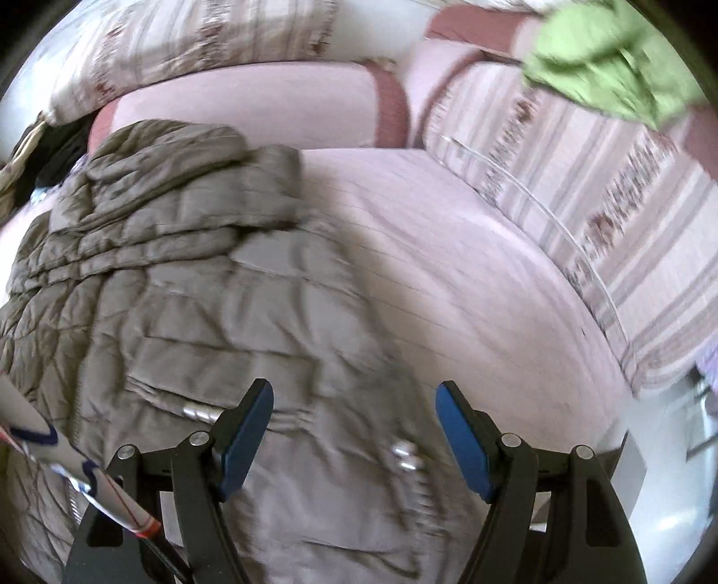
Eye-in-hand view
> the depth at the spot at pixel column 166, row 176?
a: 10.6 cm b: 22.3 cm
b
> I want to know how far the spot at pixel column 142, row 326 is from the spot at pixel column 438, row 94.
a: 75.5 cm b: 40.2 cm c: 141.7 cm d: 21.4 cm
a
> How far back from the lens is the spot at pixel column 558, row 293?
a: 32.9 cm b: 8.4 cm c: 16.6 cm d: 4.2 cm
a
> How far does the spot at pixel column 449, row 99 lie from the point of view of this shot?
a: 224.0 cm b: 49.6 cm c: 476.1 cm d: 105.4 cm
b
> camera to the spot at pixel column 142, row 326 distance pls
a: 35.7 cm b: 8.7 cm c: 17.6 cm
c
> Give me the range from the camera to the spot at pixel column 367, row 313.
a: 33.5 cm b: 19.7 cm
b
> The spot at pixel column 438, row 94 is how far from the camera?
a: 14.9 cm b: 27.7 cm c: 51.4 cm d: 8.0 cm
c
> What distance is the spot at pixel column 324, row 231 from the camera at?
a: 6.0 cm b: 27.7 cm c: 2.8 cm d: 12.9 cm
b
